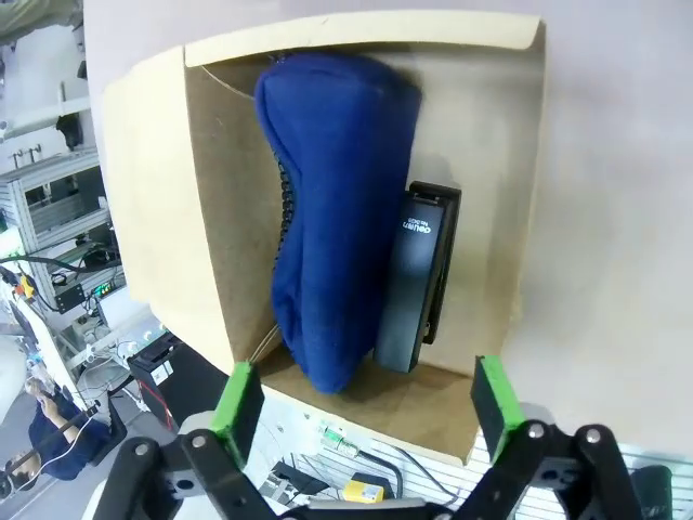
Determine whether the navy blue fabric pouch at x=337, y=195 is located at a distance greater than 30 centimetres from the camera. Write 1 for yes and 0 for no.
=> 0
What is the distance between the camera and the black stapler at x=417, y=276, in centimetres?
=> About 20.8 centimetres.
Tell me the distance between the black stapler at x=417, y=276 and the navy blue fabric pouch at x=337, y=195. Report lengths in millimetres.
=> About 65 millimetres.
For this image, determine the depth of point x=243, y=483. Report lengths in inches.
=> About 3.2 inches.
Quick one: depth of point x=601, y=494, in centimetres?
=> About 7.0 centimetres.
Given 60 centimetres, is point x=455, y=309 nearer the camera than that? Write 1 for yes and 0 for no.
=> 1
